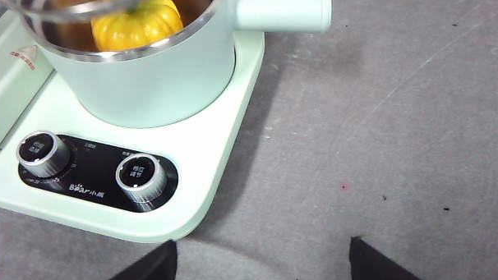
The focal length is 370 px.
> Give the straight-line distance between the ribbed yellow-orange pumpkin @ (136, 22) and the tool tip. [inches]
10.4
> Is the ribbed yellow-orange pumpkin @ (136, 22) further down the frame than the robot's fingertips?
no
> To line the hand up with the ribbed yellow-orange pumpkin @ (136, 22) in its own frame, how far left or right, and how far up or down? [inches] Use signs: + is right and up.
-4.2, 2.7
